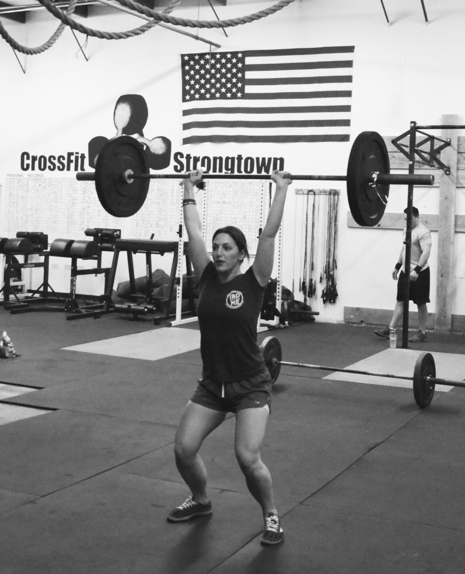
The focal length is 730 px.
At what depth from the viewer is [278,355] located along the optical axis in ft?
17.0

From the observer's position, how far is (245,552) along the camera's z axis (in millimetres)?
2602

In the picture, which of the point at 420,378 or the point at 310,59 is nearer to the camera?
the point at 420,378

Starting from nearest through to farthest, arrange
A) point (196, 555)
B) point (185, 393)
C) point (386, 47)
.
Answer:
point (196, 555) < point (185, 393) < point (386, 47)

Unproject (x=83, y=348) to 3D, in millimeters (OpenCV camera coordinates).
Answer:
(-1346, 556, 6641)

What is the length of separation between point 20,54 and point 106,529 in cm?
868

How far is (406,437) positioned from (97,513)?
194 cm

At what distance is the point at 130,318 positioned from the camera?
28.0 feet

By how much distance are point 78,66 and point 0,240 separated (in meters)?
2.63

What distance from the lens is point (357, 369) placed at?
17.1 feet

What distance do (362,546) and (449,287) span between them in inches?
224

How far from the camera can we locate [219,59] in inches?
349

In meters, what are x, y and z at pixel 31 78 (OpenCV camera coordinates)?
(-2.77, -2.87, 10.09)

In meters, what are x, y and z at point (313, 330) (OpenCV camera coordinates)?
(0.89, 0.48, 8.09)

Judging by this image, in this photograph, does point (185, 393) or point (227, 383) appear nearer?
point (227, 383)

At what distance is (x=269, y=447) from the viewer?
388 cm

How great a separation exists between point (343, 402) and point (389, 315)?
3.56 m

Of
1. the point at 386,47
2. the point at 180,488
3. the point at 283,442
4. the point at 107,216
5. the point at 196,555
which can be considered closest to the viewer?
the point at 196,555

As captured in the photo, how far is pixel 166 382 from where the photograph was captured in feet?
17.6

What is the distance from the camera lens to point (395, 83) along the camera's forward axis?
8102mm

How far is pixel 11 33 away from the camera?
10281 mm

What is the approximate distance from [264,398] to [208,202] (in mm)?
6439

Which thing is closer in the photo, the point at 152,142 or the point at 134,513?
the point at 134,513
